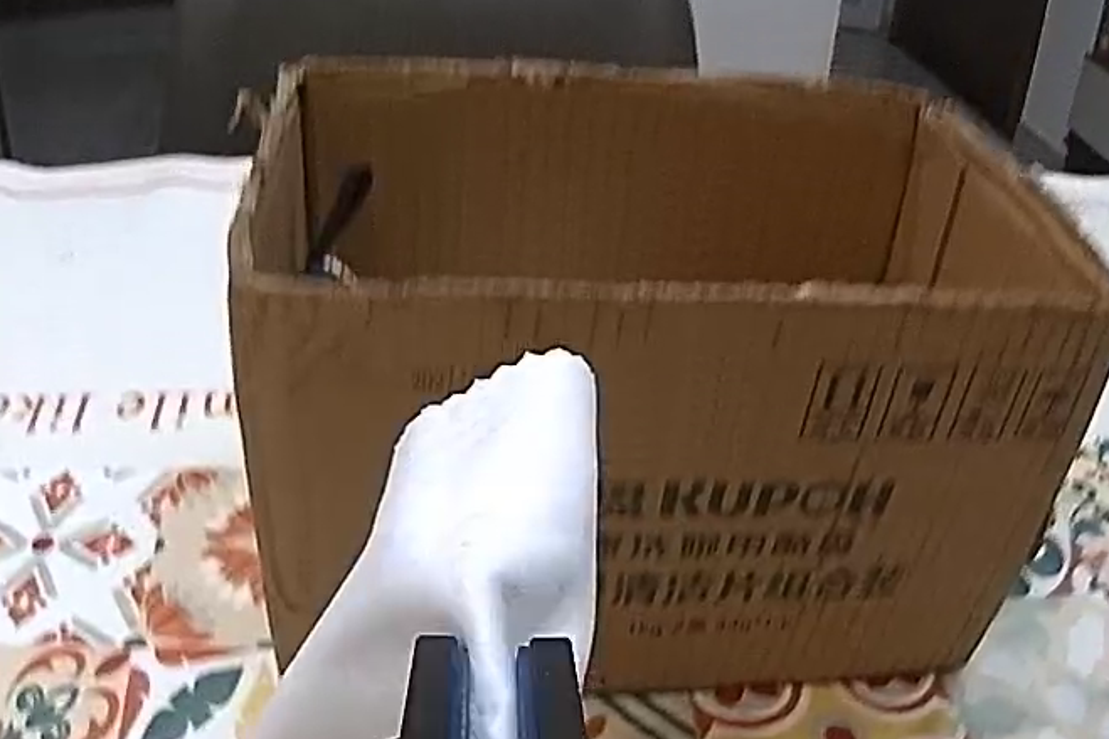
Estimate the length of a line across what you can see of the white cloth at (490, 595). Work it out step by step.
Real span ≈ 3.4 cm
Endpoints: (370, 533), (590, 647)
Span in pixels = √((590 - 370)² + (647 - 533)²) = 248 px
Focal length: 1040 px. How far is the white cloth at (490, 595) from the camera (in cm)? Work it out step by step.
Depth = focal length · real span / span in pixels = 1040 · 3.4 / 248 = 14.3 cm
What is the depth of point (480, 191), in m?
0.363
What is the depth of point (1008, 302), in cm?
22.9
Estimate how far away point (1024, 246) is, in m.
0.292
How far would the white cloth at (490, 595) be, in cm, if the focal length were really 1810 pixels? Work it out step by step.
Depth = focal length · real span / span in pixels = 1810 · 3.4 / 248 = 24.8 cm
